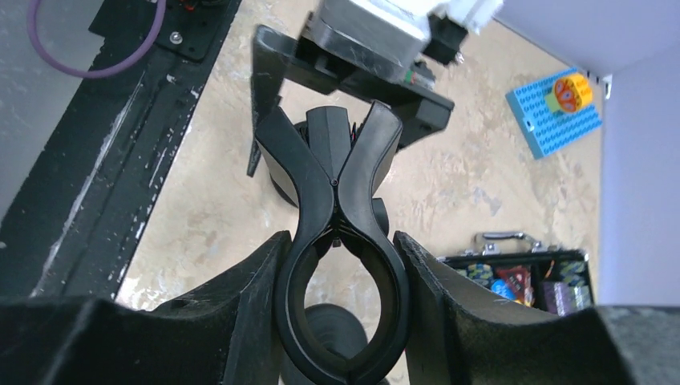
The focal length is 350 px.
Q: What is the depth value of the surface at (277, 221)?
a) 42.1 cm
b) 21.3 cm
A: a) 42.1 cm
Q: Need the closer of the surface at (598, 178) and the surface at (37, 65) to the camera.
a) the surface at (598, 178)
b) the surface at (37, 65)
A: b) the surface at (37, 65)
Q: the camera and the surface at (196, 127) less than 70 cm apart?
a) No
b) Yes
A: b) Yes
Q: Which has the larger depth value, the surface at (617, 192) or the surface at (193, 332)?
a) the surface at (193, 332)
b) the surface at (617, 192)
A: b) the surface at (617, 192)
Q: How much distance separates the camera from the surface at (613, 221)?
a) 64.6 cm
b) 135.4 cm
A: a) 64.6 cm
